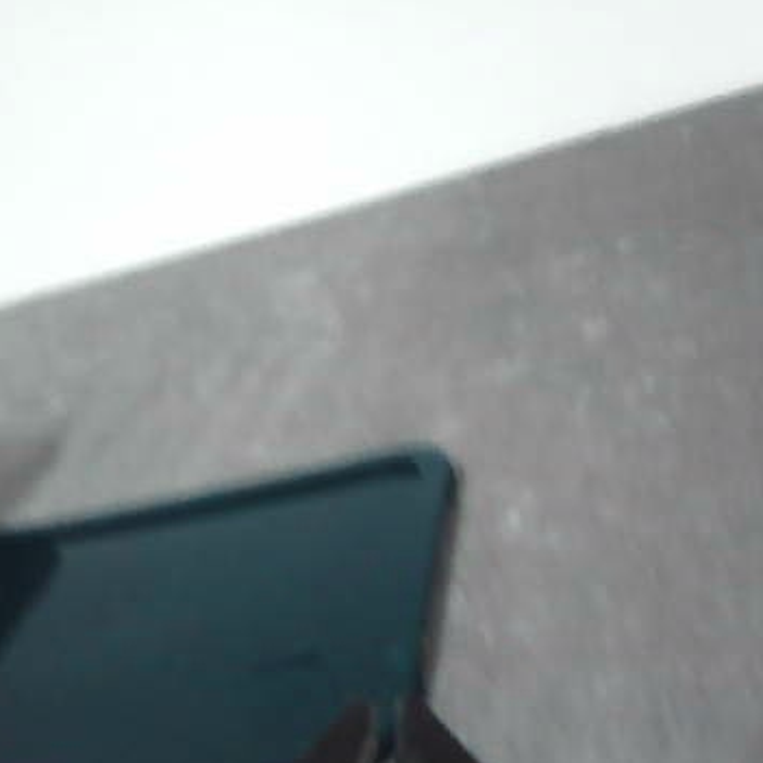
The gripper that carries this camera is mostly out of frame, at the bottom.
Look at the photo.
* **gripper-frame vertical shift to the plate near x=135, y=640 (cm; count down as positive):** 11
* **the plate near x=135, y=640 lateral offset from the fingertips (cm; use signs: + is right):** -9
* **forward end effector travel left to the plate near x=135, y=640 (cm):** 22
